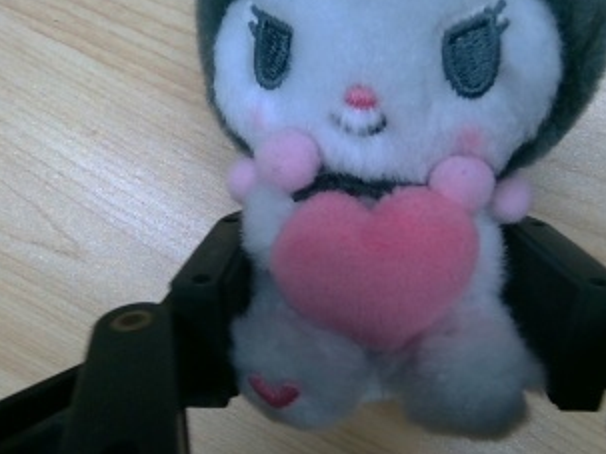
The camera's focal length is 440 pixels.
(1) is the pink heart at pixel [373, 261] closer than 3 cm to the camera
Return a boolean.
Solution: False
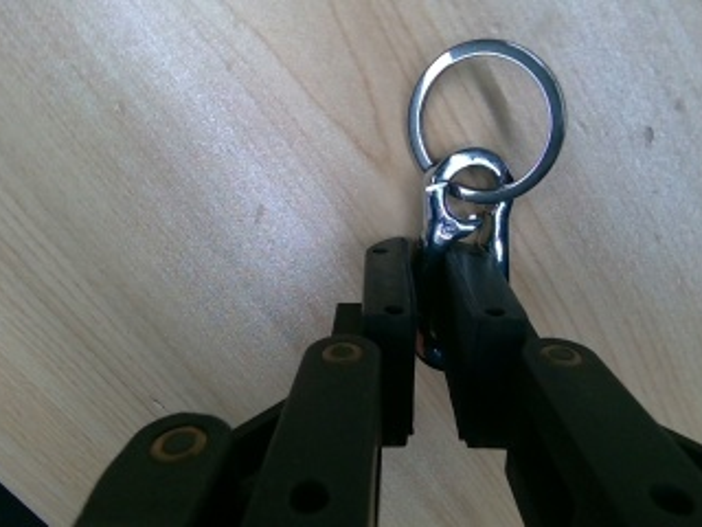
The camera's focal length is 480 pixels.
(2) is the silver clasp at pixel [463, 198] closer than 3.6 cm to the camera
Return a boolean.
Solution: False
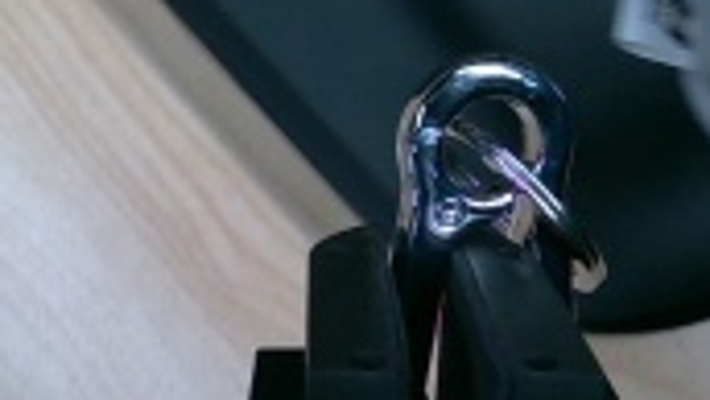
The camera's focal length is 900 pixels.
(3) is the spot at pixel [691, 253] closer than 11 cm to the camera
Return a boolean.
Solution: False
